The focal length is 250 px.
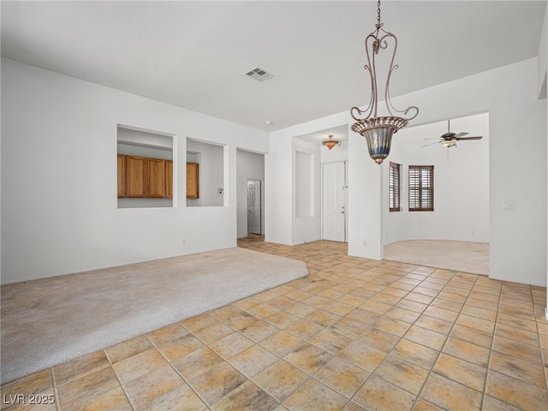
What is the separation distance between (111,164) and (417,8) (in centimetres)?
485

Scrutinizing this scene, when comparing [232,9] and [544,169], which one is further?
[544,169]

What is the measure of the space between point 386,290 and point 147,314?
2.89 metres

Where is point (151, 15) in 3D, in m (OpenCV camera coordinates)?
(-1.28, -2.00, 2.67)

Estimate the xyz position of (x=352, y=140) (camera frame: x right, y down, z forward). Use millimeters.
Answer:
(1686, -1391, 5461)

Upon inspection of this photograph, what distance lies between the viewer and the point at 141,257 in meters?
4.79

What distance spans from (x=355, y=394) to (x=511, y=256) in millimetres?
3680

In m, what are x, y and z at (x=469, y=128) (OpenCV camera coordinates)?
(5.79, -2.29, 7.50)

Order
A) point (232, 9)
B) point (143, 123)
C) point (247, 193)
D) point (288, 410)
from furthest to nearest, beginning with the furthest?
point (247, 193)
point (143, 123)
point (232, 9)
point (288, 410)

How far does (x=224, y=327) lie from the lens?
2.42m

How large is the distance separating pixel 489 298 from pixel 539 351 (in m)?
1.22

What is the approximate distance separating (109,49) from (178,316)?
3415 mm

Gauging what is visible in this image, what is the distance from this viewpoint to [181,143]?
5.38 metres

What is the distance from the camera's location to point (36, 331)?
7.30 ft

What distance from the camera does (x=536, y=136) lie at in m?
3.52

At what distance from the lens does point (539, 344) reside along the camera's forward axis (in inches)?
82.8

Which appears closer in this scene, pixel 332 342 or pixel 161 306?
pixel 332 342

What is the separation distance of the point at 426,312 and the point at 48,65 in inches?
233

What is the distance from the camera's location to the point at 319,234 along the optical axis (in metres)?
7.91

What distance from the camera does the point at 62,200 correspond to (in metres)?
3.94

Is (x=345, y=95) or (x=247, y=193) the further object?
(x=247, y=193)

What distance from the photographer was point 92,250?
4.22 metres

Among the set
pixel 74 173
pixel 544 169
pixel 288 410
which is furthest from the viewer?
pixel 74 173
